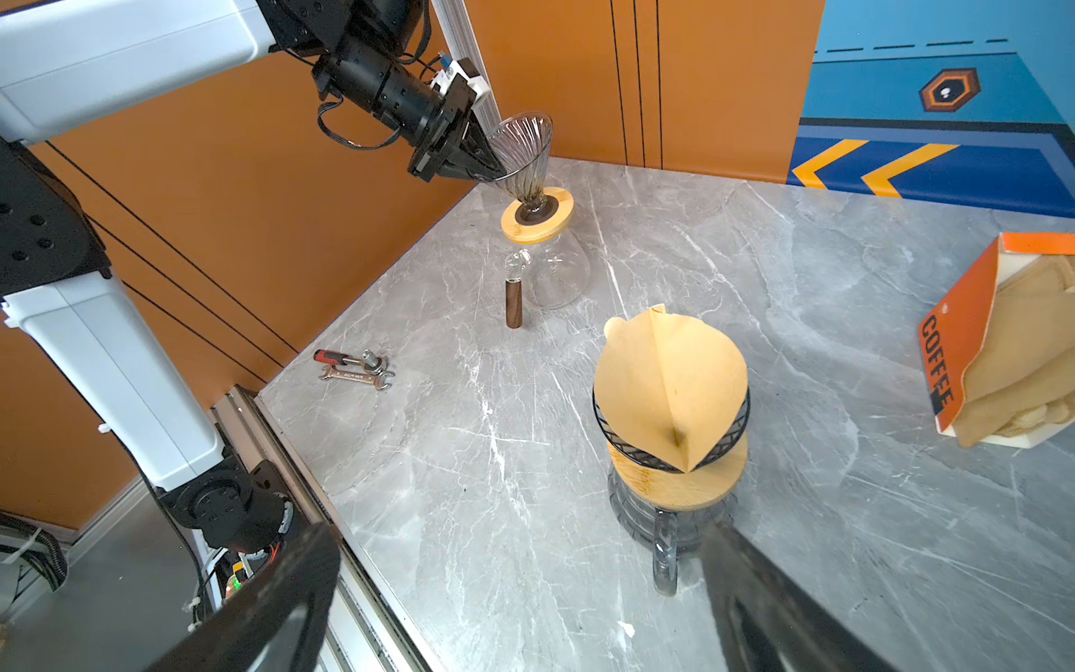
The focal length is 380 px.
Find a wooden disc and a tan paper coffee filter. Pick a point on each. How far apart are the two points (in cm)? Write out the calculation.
Wooden disc: pixel (688, 491), depth ~ 25.8 cm
Tan paper coffee filter: pixel (669, 381), depth ~ 27.5 cm
Gap across the image ~ 6.8 cm
Depth gap = 27.5 - 25.8 = 1.7 cm
Straight-line distance = sqrt(gap across the image**2 + depth gap**2) = sqrt(6.8**2 + 1.7**2) = 7.0 cm
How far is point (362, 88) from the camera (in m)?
0.37
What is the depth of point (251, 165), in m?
0.59
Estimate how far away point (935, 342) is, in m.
0.35
